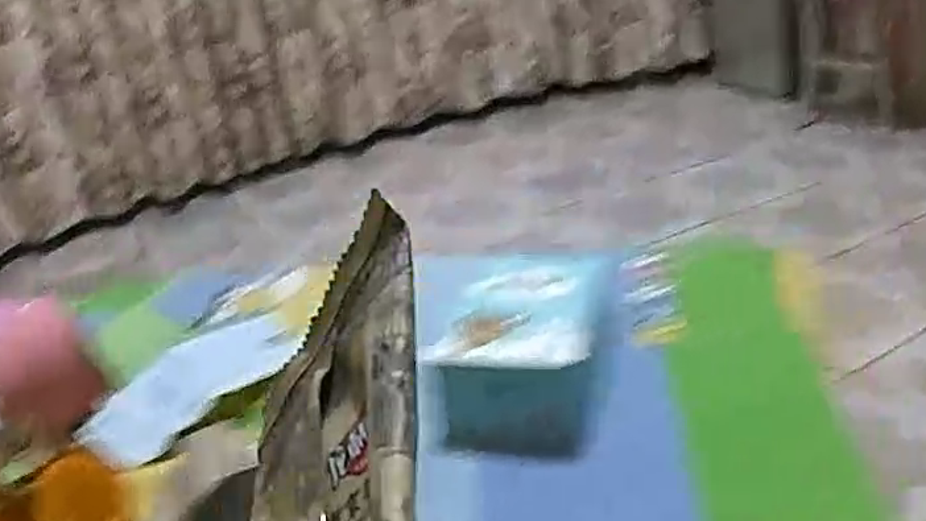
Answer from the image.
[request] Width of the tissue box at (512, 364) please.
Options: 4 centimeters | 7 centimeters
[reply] 7 centimeters
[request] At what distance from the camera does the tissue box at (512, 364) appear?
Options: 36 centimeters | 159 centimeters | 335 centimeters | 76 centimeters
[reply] 36 centimeters
